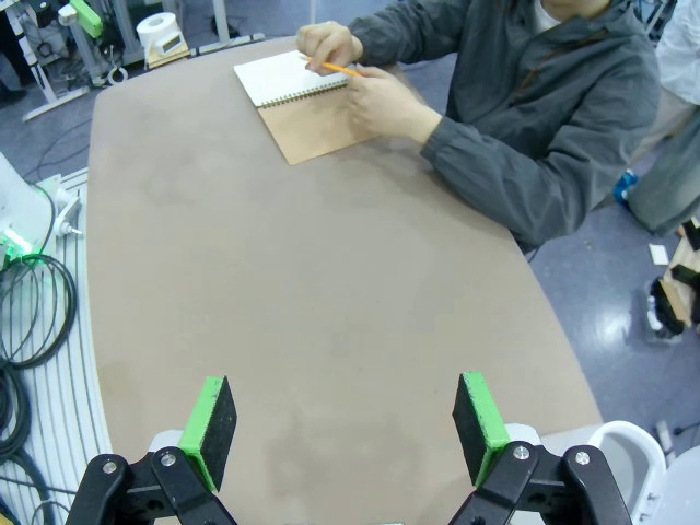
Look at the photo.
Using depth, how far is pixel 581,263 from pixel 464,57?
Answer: Roughly 1345 mm.
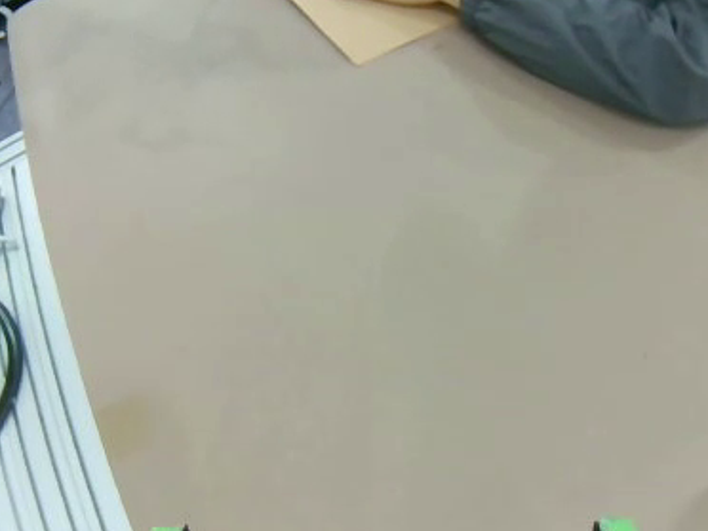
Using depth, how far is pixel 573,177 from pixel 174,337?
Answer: Roughly 350 mm.
